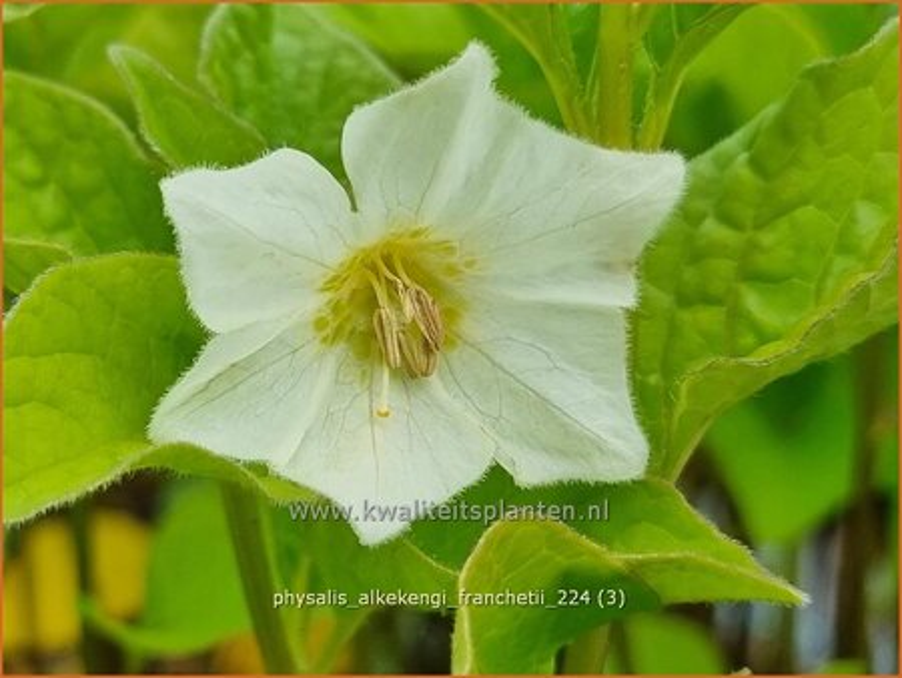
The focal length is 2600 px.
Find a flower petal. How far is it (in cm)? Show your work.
Position in the image: (508, 181)
Edges: (347, 125), (652, 233)
Apparent span = sqrt((652 - 347)^2 + (233 - 125)^2) = 324 px
Actual span: about 1.3 cm
Distance from the camera = focal length * actual span / apparent span = 2600 * 1.3 / 324 = 10.4 cm
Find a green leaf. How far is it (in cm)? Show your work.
Position in the image: (790, 452)
Edges: (750, 536), (836, 360)
Apparent span = sqrt((836 - 750)^2 + (536 - 360)^2) = 196 px
Actual span: about 1.2 cm
Distance from the camera = focal length * actual span / apparent span = 2600 * 1.2 / 196 = 15.9 cm
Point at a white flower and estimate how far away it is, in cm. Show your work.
Position in the image: (419, 303)
Edges: (163, 400), (676, 199)
Apparent span = sqrt((676 - 163)^2 + (400 - 199)^2) = 551 px
Actual span: about 2.3 cm
Distance from the camera = focal length * actual span / apparent span = 2600 * 2.3 / 551 = 10.9 cm
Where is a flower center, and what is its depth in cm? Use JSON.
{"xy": [395, 303], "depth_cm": 11.3}
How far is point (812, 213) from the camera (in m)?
0.12
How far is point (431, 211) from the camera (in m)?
0.11
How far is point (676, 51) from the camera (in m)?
0.11
